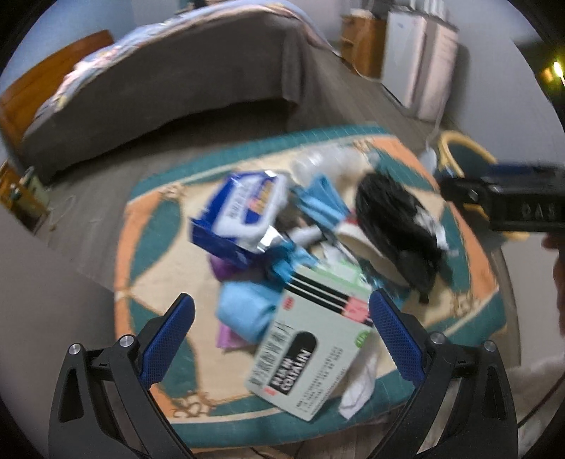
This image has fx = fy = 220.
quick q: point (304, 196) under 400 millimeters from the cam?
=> yep
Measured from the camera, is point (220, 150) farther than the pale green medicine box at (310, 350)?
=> yep
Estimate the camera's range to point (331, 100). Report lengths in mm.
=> 941
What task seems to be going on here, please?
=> Picking up clutter from a rug.
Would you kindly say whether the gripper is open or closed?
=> The gripper is open.
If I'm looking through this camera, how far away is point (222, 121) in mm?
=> 852
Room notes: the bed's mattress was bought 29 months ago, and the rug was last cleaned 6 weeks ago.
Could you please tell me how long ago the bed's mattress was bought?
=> The bed's mattress was bought 29 months ago.
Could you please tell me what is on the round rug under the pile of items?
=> The rug is rectangular, not round.
